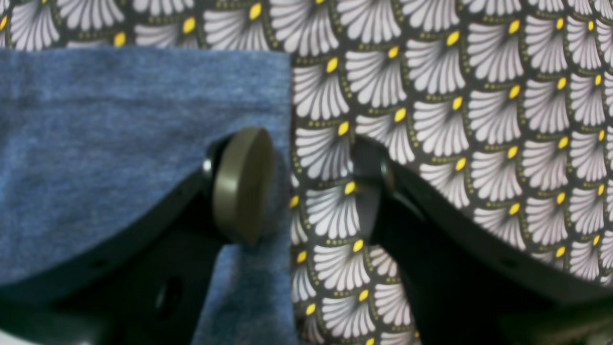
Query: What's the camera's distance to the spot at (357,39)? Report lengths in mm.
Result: 108
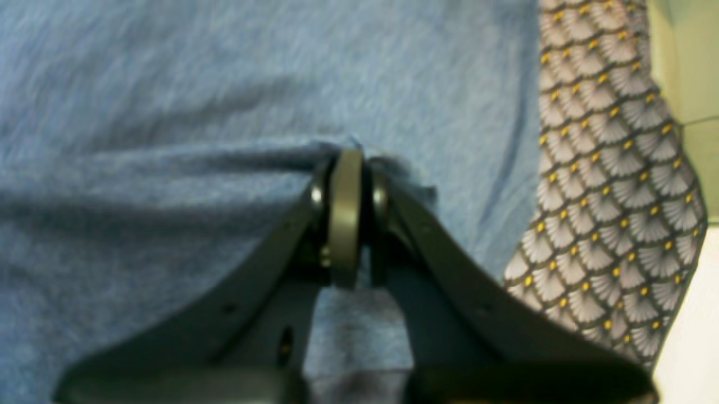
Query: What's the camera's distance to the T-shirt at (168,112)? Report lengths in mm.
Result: 127
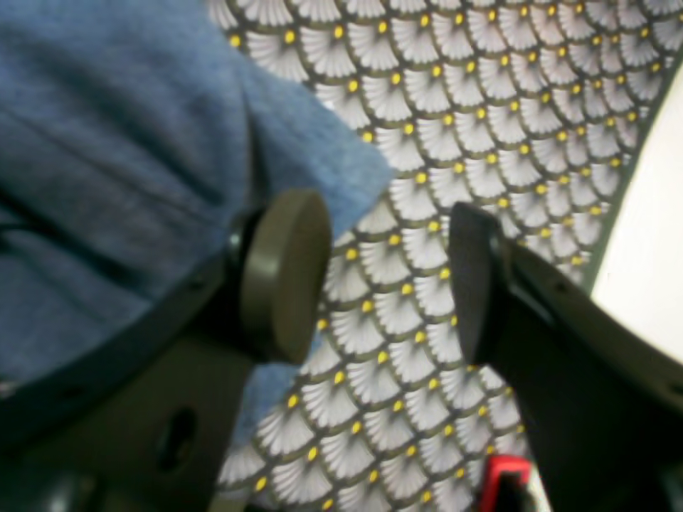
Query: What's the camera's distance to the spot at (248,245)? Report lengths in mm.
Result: 86
